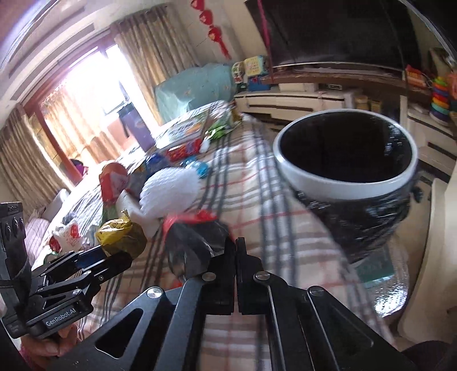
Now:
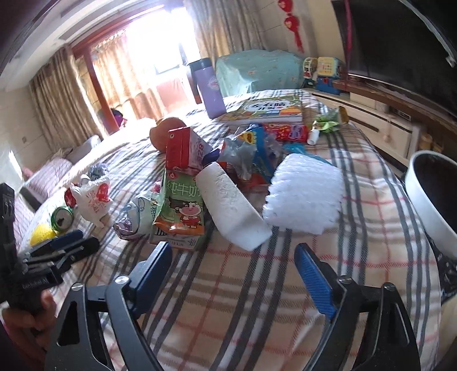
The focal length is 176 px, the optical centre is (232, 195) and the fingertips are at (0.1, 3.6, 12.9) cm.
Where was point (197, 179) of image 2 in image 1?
[117, 204]
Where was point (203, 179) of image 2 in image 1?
[118, 203]
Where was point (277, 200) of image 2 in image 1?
[143, 203]
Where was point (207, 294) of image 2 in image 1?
[143, 269]
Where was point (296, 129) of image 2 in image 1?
[190, 145]
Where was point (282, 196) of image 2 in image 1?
[146, 200]
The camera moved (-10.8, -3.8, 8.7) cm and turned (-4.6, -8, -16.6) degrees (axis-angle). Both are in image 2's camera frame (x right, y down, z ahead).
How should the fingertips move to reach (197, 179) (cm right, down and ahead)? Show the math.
Same point in image 1: (117, 204)
Lens distortion: too large to triangulate
Depth by eye ~ 16.6 cm
Right of the camera = (x - centre x) * depth / focal length = (197 - 232) * 16.6 / 176 = -3.3 cm
Down from the camera = (y - centre y) * depth / focal length = (179 - 195) * 16.6 / 176 = -1.5 cm
From the fingertips = (right, down, depth) - fingertips = (-3.3, -1.5, 16.6) - (0.1, 3.6, 12.9) = (-3.4, -5.1, 3.7) cm
Between the fingers? no
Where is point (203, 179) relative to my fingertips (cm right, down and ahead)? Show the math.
Same point in image 1: (118, 203)
Lens distortion: too large to triangulate
Depth by eye ~ 16.1 cm
Right of the camera = (x - centre x) * depth / focal length = (203 - 232) * 16.1 / 176 = -2.7 cm
Down from the camera = (y - centre y) * depth / focal length = (179 - 195) * 16.1 / 176 = -1.5 cm
From the fingertips = (right, down, depth) - fingertips = (-2.7, -1.5, 16.1) - (0.1, 3.6, 12.9) = (-2.8, -5.1, 3.2) cm
Between the fingers? no
